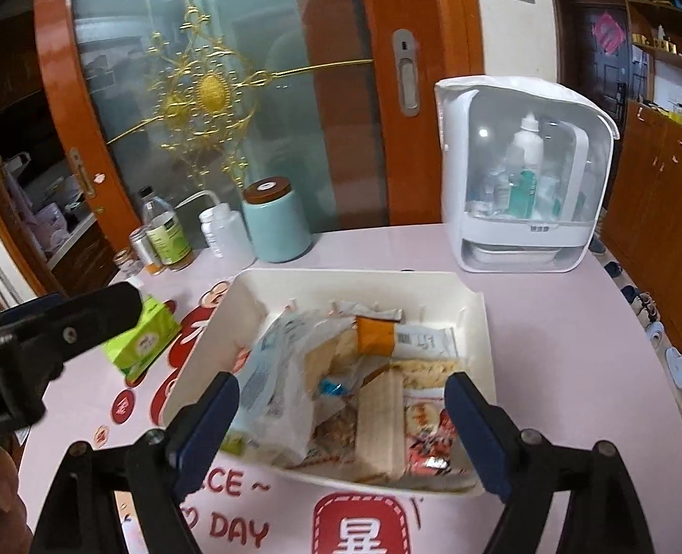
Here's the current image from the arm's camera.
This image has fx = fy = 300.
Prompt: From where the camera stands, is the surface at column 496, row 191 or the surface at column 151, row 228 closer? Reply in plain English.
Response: Between the surface at column 151, row 228 and the surface at column 496, row 191, the nearer to the camera turns out to be the surface at column 496, row 191.

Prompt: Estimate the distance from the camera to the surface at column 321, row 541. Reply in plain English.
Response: The estimated depth of the surface at column 321, row 541 from the camera is 8.1 inches.

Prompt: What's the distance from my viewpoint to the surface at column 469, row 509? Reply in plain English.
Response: Along the camera's viewing axis, the surface at column 469, row 509 is 8.1 inches out.

